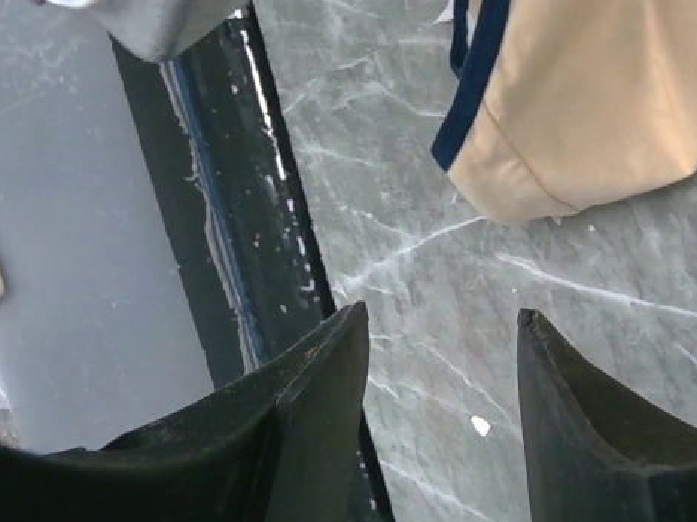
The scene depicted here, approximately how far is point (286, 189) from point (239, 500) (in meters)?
0.28

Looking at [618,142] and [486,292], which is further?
[486,292]

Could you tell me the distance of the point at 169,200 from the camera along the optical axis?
408 millimetres

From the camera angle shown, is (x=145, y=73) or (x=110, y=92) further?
(x=110, y=92)

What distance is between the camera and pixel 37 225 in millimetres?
551

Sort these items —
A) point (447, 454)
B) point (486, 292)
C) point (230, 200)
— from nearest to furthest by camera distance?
point (486, 292) < point (447, 454) < point (230, 200)

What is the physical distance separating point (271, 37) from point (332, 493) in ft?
0.84

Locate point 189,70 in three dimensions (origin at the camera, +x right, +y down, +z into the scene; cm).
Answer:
(-8.5, -10.5, 37.1)

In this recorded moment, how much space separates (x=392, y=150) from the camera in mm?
283

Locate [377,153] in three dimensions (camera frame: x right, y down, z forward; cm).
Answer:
(1.4, -4.8, 28.9)

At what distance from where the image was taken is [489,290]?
0.867ft

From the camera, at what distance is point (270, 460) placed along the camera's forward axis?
3.08 inches

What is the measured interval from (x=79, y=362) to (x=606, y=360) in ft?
1.49

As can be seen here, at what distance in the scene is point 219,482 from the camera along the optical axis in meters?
0.06

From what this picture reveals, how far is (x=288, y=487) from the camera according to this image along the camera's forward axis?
0.281 ft

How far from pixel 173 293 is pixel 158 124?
10.7cm

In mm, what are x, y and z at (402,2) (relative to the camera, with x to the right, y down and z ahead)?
(22, -106, 260)

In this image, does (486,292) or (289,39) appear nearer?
(486,292)

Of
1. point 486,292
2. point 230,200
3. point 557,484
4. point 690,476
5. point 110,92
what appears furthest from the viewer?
point 110,92

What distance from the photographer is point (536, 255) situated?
24.4cm

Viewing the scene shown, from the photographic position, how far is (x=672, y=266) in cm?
20.7

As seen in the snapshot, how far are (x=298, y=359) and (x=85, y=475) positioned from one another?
0.07 metres

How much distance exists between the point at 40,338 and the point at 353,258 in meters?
0.40
